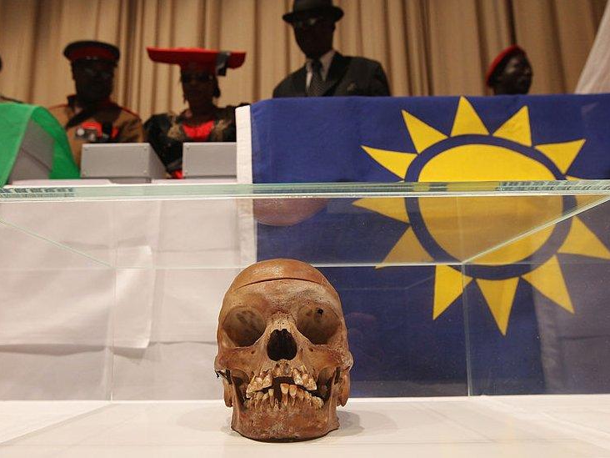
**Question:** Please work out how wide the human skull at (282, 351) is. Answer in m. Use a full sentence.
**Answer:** The human skull at (282, 351) measures 0.141 metres across.

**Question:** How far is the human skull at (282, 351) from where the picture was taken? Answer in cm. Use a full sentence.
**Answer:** The human skull at (282, 351) sits 69.3 centimetres from the camera.

